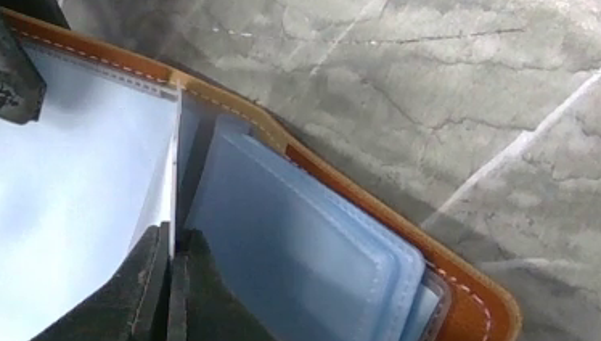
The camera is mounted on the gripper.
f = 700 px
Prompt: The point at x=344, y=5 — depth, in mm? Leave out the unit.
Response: 152

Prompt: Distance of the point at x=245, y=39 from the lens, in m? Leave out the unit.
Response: 0.166

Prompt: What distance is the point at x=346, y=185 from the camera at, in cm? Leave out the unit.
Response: 14.7

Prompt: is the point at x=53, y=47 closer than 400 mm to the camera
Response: Yes

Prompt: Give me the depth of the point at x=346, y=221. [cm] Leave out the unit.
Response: 13.8

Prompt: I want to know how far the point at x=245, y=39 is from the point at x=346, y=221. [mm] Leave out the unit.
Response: 54

